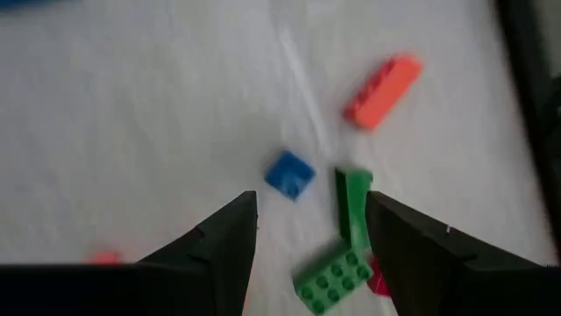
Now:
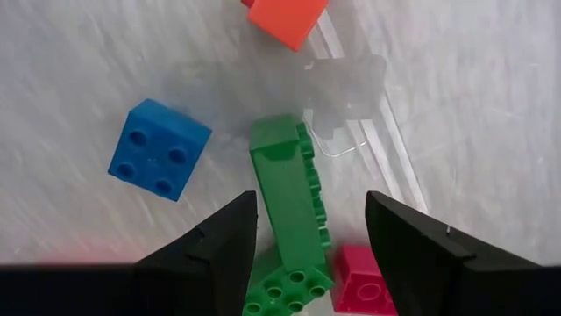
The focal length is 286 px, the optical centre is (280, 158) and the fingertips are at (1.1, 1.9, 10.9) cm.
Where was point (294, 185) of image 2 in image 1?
[360, 200]
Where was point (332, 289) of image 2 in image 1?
[370, 278]
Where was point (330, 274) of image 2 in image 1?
[371, 265]
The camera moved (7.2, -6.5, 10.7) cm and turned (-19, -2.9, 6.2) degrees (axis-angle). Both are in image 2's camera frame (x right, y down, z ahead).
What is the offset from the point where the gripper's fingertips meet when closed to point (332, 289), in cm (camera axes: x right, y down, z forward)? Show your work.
Same point in image 1: (370, 278)
Lens distortion: small
Without the rotation = (370, 278) rotated by (19, 2.9, -6.2) degrees = (386, 168)
Disparity in y = 168 - 289 = -121 px
Pixels from centre = 168 - 158 = 10 px
Depth = (focal length * move down - pixels from centre * move ahead) / disparity = (286 * (-6.5) - 10 * 10.7) / (-121) = (-1859 - 107) / (-121) = -1966 / (-121) = 16.2 cm
Right of the camera = (x - centre x) * depth / focal length = (332 - 280) * 16.2 / 286 = 2.9 cm
Down from the camera = (y - centre y) * depth / focal length = (289 - 158) * 16.2 / 286 = 7.4 cm
Offset = (right, down, depth) - fingertips = (2.9, 7.4, 16.2) - (1.1, 1.9, 10.9) = (1.8, 5.5, 5.3) cm
If I closed now, would that point be between the fingertips? no
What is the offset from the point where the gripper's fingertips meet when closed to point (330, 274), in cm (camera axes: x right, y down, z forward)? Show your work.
Same point in image 1: (371, 265)
Lens distortion: small
Without the rotation = (371, 265) rotated by (19, 2.9, -6.2) degrees = (387, 156)
Disparity in y = 156 - 274 = -118 px
Pixels from centre = 156 - 158 = -2 px
Depth = (focal length * move down - pixels from centre * move ahead) / disparity = (286 * (-6.5) - (-2) * 10.7) / (-118) = (-1859 - (-21.4)) / (-118) = -1837.6 / (-118) = 15.6 cm
Right of the camera = (x - centre x) * depth / focal length = (330 - 280) * 15.6 / 286 = 2.7 cm
Down from the camera = (y - centre y) * depth / focal length = (274 - 158) * 15.6 / 286 = 6.3 cm
Offset = (right, down, depth) - fingertips = (2.7, 6.3, 15.6) - (1.1, 1.9, 10.9) = (1.6, 4.4, 4.7) cm
If I closed now, would that point be between the fingertips? no
